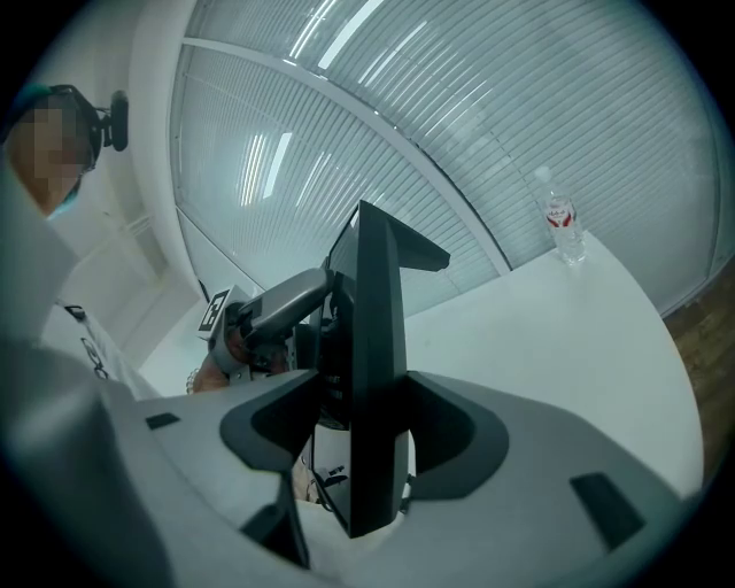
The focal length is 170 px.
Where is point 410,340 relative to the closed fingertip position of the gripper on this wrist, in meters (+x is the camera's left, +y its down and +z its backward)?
(-0.160, 0.129, -0.498)

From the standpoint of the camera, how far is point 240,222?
717mm

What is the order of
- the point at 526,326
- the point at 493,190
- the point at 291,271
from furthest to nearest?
the point at 291,271 > the point at 493,190 > the point at 526,326

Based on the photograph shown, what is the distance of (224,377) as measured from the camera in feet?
0.452

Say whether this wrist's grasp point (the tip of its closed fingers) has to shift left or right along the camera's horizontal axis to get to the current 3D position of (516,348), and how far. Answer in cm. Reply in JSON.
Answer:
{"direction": "right", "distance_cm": 32.0}

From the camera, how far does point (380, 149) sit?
37.4cm

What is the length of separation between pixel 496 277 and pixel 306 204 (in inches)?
27.02

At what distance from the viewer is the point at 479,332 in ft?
1.306

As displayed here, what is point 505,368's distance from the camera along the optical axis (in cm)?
28.4

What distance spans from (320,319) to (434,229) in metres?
0.456

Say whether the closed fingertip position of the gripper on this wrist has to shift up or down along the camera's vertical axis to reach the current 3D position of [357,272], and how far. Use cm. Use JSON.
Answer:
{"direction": "up", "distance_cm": 6.4}

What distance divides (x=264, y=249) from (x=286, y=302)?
2.743 feet

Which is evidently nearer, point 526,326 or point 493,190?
point 526,326

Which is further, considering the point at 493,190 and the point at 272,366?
the point at 493,190

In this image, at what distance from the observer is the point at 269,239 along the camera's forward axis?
2.398 feet

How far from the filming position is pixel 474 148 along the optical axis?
0.296m

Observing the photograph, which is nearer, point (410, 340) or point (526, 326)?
point (526, 326)

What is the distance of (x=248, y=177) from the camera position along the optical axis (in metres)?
0.533

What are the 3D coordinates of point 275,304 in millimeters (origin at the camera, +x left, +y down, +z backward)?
(76, 12, -132)

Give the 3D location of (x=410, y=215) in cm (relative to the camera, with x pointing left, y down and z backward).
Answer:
(-12.2, -21.6, -47.0)

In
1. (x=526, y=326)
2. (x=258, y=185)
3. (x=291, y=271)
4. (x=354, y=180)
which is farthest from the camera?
(x=291, y=271)

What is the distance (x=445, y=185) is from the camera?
1.155 feet

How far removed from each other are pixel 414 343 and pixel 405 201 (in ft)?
1.495

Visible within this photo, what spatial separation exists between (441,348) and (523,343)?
0.725 feet

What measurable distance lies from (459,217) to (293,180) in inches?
21.13

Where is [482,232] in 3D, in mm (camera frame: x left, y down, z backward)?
(-296, -149, -389)

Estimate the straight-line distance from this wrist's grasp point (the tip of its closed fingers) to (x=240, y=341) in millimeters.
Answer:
129
